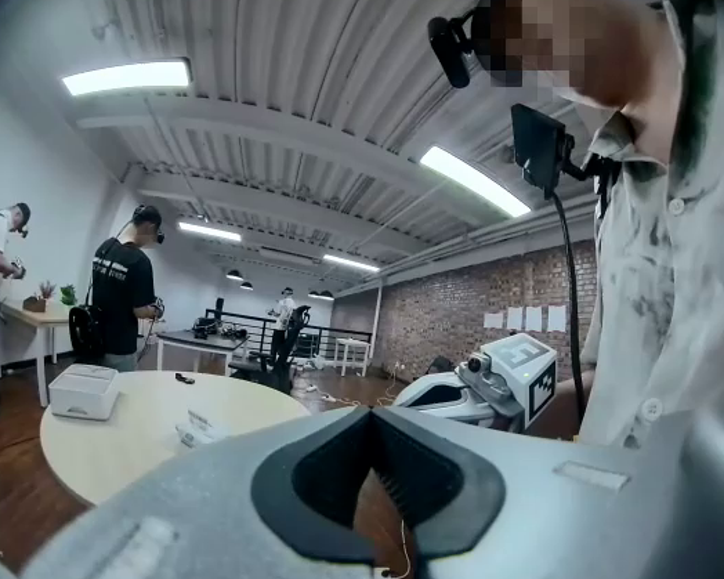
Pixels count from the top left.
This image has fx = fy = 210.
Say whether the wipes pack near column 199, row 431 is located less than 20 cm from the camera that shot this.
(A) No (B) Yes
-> A
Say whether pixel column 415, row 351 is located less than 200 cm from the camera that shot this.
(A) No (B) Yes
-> A
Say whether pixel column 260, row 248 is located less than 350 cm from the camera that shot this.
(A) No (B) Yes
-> A
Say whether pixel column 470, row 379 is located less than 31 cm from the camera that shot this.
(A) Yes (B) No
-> A
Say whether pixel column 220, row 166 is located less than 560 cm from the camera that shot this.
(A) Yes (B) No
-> A
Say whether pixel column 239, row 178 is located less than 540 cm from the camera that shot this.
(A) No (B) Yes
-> B
